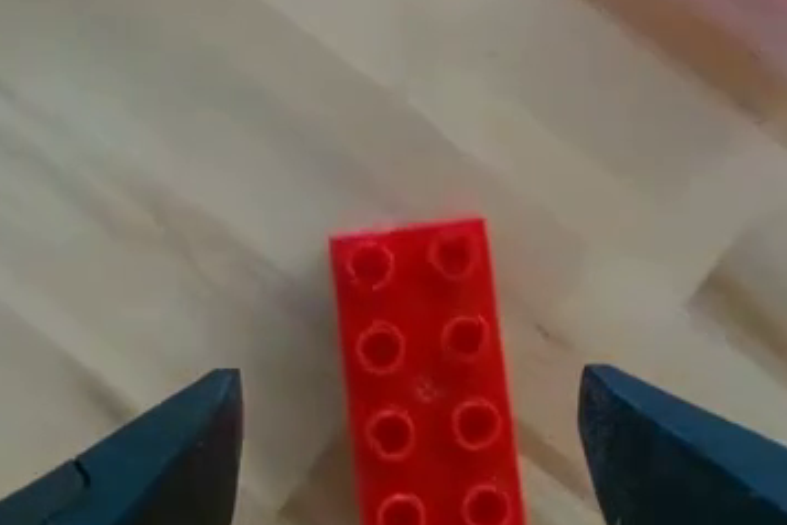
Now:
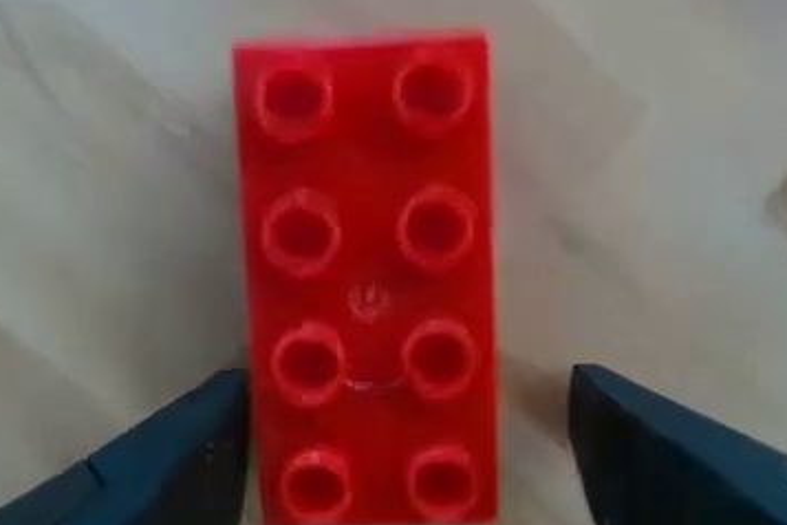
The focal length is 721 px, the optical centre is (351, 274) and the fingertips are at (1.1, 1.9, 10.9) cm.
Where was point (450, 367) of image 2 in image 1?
[484, 428]
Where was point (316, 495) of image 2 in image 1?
[402, 524]
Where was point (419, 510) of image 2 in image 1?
out of view
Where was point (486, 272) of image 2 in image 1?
[499, 365]
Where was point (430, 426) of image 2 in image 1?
[474, 470]
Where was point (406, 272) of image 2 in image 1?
[449, 368]
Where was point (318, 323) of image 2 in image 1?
[395, 405]
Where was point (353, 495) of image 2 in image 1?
[427, 523]
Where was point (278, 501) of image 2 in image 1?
out of view
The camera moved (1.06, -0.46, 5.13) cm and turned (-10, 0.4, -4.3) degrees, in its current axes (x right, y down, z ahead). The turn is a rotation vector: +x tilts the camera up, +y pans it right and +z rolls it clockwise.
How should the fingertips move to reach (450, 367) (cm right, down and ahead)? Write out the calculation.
Match in image 1: (484, 428)
Lens distortion: small
Without the rotation = (484, 428) rotated by (10, -0.4, 4.3) degrees = (469, 309)
Disparity in y = 309 - 367 = -58 px
Pixels from centre = 309 - 274 = 35 px
Depth = (focal length * move down - pixels from centre * move ahead) / disparity = (721 * (-0.46) - 35 * 5.13) / (-58) = (-331.66 - 179.55) / (-58) = -511.21 / (-58) = 8.8 cm
Right of the camera = (x - centre x) * depth / focal length = (450 - 351) * 8.8 / 721 = 1.2 cm
Down from the camera = (y - centre y) * depth / focal length = (367 - 274) * 8.8 / 721 = 1.1 cm
Offset = (right, down, depth) - fingertips = (1.2, 1.1, 8.8) - (1.1, 1.9, 10.9) = (0.1, -0.8, -2.1) cm
Between the fingers? maybe
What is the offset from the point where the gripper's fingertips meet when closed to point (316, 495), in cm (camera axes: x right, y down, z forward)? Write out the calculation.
Match in image 1: (402, 524)
Lens distortion: small
Without the rotation = (402, 524) rotated by (10, -0.4, 4.3) degrees = (381, 393)
Disparity in y = 393 - 495 = -102 px
Pixels from centre = 393 - 274 = 119 px
Depth = (focal length * move down - pixels from centre * move ahead) / disparity = (721 * (-0.46) - 119 * 5.13) / (-102) = (-331.66 - 610.47) / (-102) = -942.13 / (-102) = 9.2 cm
Right of the camera = (x - centre x) * depth / focal length = (316 - 351) * 9.2 / 721 = -0.4 cm
Down from the camera = (y - centre y) * depth / focal length = (495 - 274) * 9.2 / 721 = 2.8 cm
Offset = (right, down, depth) - fingertips = (-0.4, 2.8, 9.2) - (1.1, 1.9, 10.9) = (-1.5, 0.9, -1.7) cm
Between the fingers? yes
